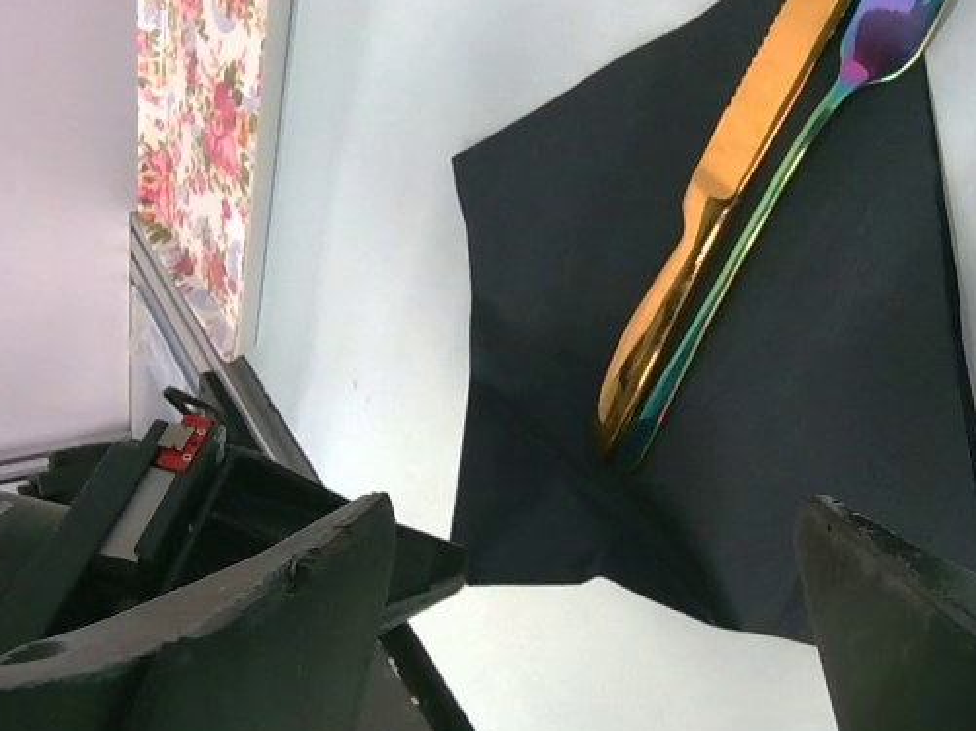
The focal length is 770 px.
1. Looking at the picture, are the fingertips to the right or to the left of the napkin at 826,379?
left
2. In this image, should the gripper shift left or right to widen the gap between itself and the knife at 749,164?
left
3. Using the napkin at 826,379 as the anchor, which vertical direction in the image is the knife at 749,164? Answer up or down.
up
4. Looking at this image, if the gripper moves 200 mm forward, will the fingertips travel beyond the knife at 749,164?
yes
